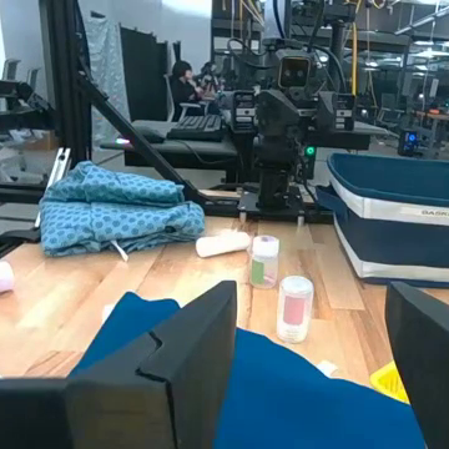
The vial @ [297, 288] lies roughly 11 inches from the fingertips.
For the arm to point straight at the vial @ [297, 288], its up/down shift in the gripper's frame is 5 inches down.
